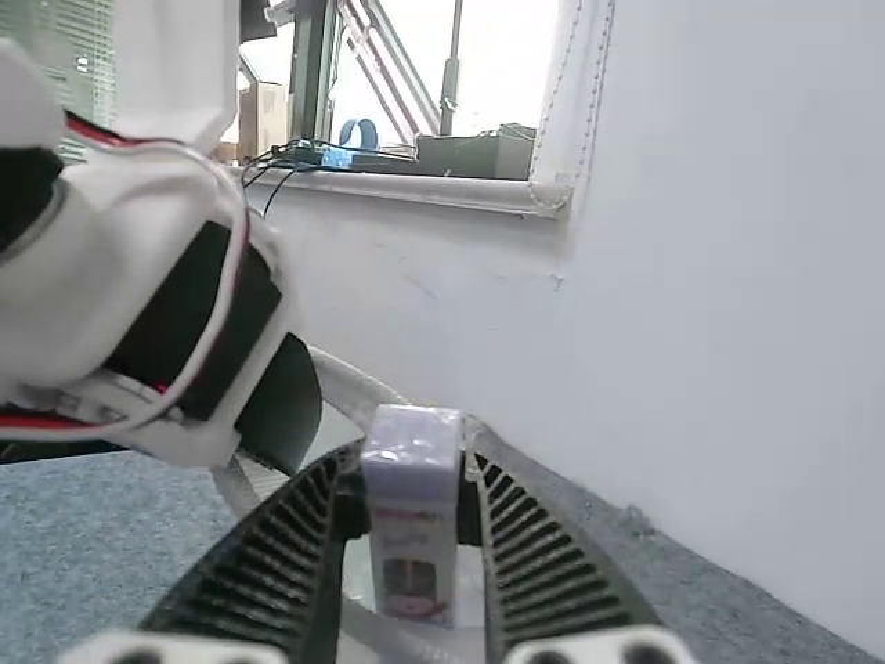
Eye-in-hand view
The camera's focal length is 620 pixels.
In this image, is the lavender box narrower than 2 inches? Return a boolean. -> True
